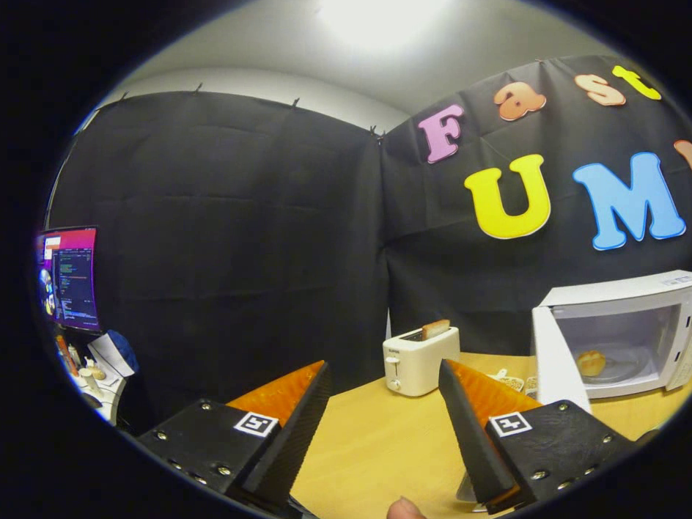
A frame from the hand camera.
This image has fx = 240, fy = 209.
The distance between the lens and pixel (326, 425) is 0.40 metres.
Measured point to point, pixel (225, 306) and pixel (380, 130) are 1.41 metres apart.
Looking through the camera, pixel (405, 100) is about 1.94 metres away.
